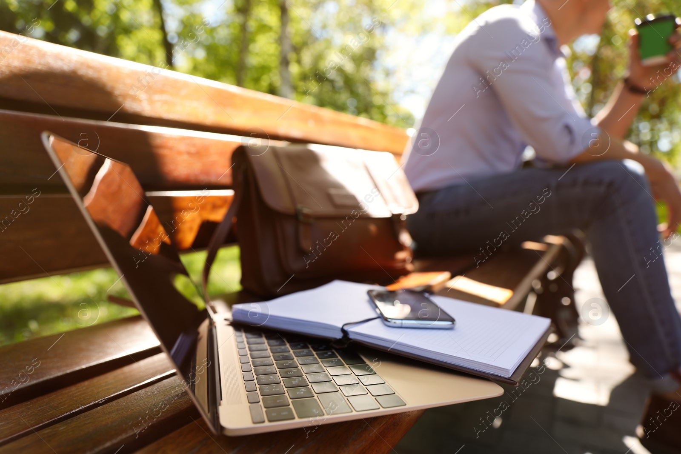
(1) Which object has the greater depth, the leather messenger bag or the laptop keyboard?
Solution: leather messenger bag
